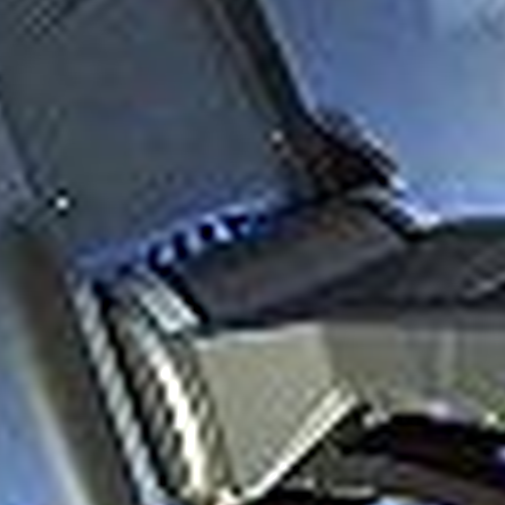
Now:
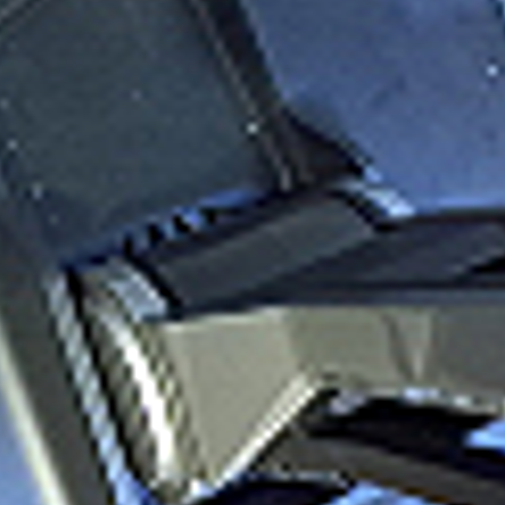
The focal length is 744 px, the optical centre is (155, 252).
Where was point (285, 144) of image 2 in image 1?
[309, 153]
